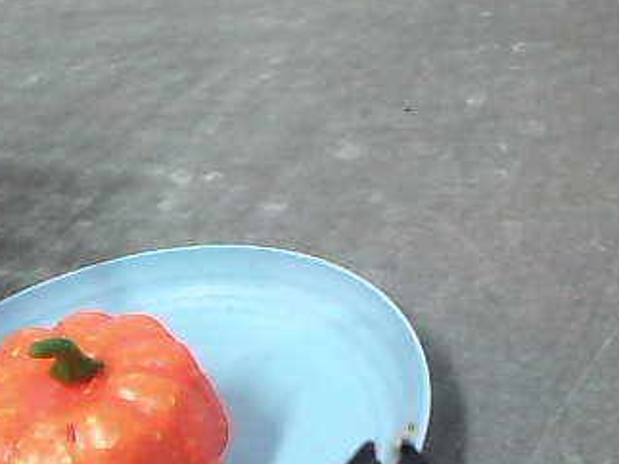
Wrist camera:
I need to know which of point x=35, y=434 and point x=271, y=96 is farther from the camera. My answer is point x=271, y=96.
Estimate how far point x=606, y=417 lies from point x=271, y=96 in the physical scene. It's about 13 inches.
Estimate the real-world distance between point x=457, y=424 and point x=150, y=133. Just about 12 inches.
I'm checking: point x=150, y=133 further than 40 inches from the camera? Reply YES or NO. NO
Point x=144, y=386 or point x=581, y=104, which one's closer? Point x=144, y=386, I think.
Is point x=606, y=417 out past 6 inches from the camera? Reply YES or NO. YES
